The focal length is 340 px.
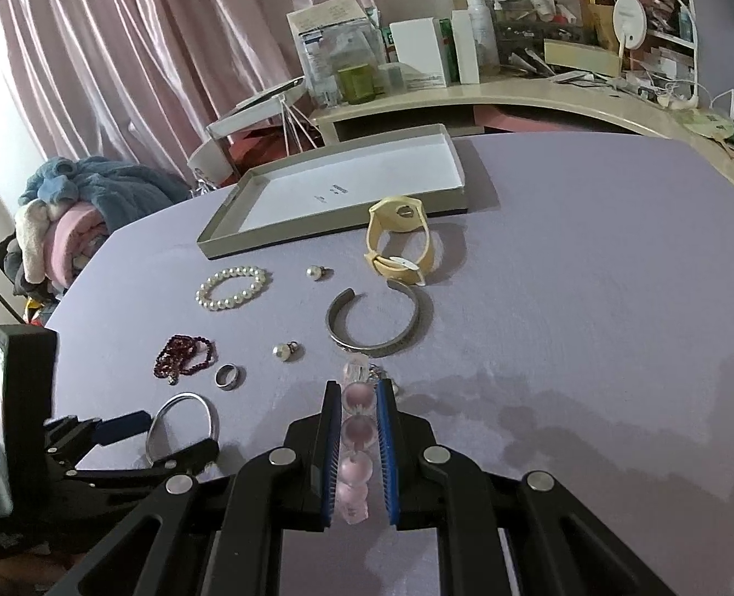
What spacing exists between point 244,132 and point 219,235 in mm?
741

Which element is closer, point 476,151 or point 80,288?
point 476,151

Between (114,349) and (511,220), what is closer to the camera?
(511,220)

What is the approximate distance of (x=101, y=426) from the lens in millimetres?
176

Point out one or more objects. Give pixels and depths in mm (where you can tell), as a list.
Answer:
- desk (607,334): 180 mm
- pink bead bracelet (357,433)

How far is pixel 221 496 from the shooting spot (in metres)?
0.064

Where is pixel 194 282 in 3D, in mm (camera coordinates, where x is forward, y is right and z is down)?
(347, -194, -19)

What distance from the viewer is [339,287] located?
10.81 inches

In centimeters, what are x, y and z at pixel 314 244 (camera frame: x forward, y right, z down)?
(32.8, -5.2, -5.3)

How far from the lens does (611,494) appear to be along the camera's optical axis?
11.8 cm

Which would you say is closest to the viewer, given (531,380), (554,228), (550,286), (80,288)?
(531,380)

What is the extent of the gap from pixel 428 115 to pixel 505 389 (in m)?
0.784

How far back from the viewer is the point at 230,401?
0.731 ft

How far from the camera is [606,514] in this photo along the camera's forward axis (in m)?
0.112

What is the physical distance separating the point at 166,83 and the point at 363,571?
4.480ft

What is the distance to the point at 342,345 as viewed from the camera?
0.750ft

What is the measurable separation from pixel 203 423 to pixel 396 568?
0.547 feet

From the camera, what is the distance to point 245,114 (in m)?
0.667
